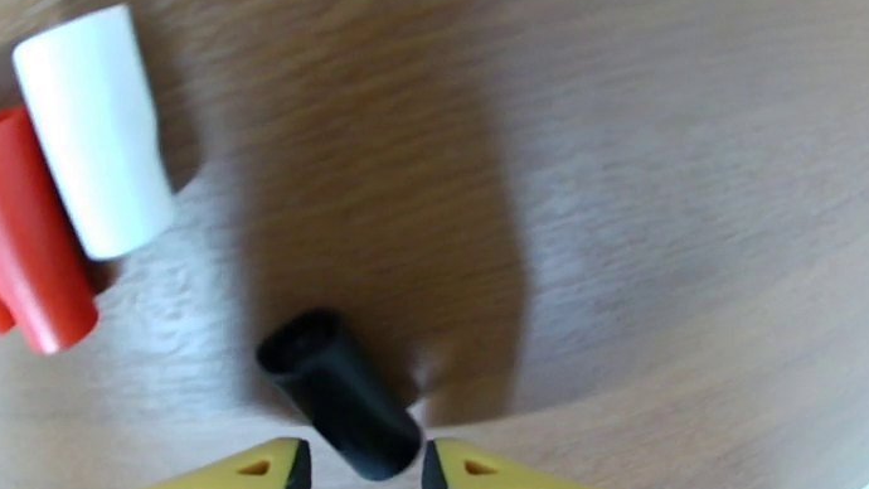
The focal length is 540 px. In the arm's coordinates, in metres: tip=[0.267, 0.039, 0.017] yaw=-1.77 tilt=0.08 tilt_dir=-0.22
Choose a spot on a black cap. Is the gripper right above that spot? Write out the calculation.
Black cap: at (314, 358)
Where the gripper would land: (391, 450)
Offset right in the image ≈ -0.012 m
Offset up in the image ≈ 0.024 m
Image right, in the arm's axes = (cos(yaw), sin(yaw)) = (cos(-1.77), sin(-1.77)) = (-0.198, -0.980)
Image up, in the arm's axes = (-sin(yaw), cos(yaw)) = (0.980, -0.198)
Move = offset right · image right + offset up · image up = -0.012 · (-0.198, -0.980) + 0.024 · (0.980, -0.198) = (0.026, 0.007) m
Target = tip + move = (0.267, 0.039) + (0.026, 0.007) = (0.293, 0.046) m
Distance to move = √(0.026² + 0.007²) = 0.027 m
Lined up (within 0.02 m)? 0.027 ≥ 0.02, so no
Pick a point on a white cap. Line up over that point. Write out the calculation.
White cap: at (83, 80)
Where the gripper would land: (391, 450)
Offset right in the image ≈ -0.040 m
Offset up in the image ≈ 0.070 m
Image right, in the arm's axes = (cos(yaw), sin(yaw)) = (cos(-1.77), sin(-1.77)) = (-0.198, -0.980)
Image up, in the arm's axes = (-sin(yaw), cos(yaw)) = (0.980, -0.198)
Move = offset right · image right + offset up · image up = -0.040 · (-0.198, -0.980) + 0.070 · (0.980, -0.198) = (0.077, 0.025) m
Target = tip + move = (0.267, 0.039) + (0.077, 0.025) = (0.344, 0.064) m
Distance to move = √(0.077² + 0.025²) = 0.081 m
Lined up to begin with (within 0.02 m)? 0.081 ≥ 0.02, so no
